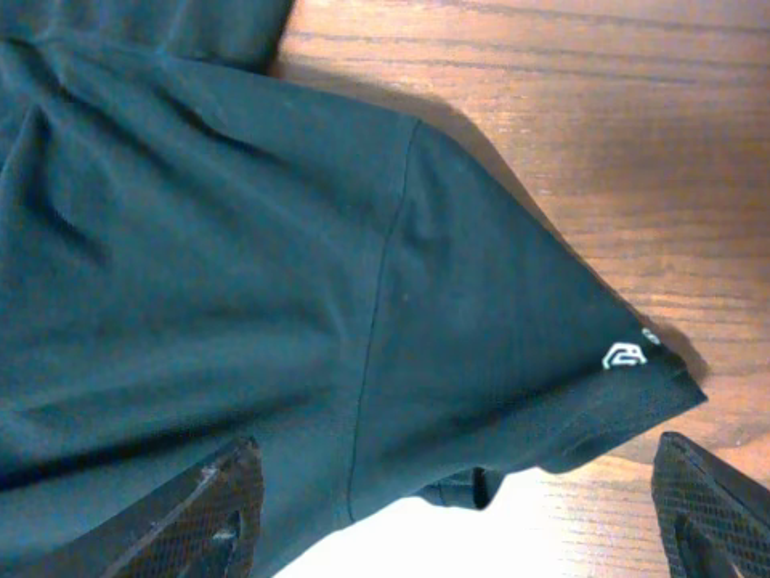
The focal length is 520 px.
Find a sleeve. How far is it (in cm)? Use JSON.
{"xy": [525, 376], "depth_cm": 23.8}
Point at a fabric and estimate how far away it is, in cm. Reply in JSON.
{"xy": [246, 264], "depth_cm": 26.6}
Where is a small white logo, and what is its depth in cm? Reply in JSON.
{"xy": [624, 354], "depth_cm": 23.3}
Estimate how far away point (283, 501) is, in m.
0.243
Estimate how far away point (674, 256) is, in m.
0.238
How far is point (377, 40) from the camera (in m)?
0.268
